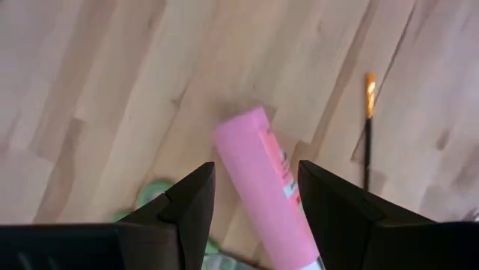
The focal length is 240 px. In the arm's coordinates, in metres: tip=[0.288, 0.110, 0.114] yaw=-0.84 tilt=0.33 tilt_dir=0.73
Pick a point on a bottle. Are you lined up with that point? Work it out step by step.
Bottle: pixel (261, 176)
Going straight down, the gripper lands at: (251, 154)
Gap right in the image ~ 0.007 m
Gap up in the image ~ -0.017 m
Image right, in the arm's axes = (cos(yaw), sin(yaw)) = (cos(-0.84), sin(-0.84)) = (0.667, -0.745)
Image up, in the arm's axes = (-sin(yaw), cos(yaw)) = (0.745, 0.667)
Move = gap right * image right + gap up * image up = 0.007 * (0.667, -0.745) + (-0.017) * (0.745, 0.667) = (-0.008, -0.017) m
New position = tip + move = (0.288, 0.110) + (-0.008, -0.017) = (0.280, 0.093) m
Distance to move = sqrt((-0.008)**2 + (-0.017)**2) = 0.019 m
Lined up (within 0.02 m)? 0.019 < 0.02, so yes
